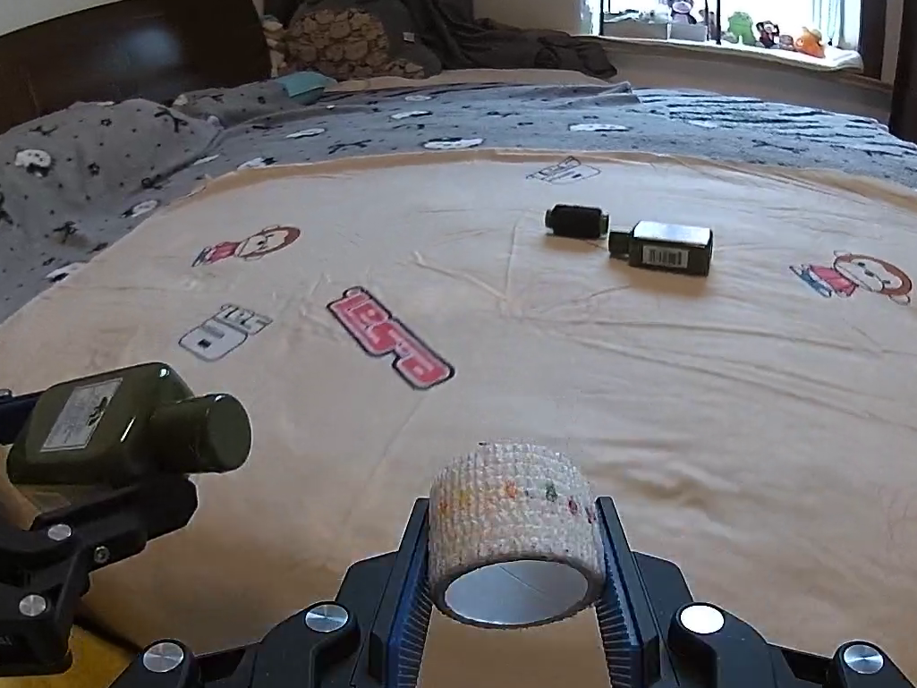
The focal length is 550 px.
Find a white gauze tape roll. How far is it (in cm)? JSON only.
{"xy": [514, 546], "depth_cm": 9.0}
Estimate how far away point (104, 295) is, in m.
0.473
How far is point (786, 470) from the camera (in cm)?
23.8
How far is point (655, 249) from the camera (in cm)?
40.4
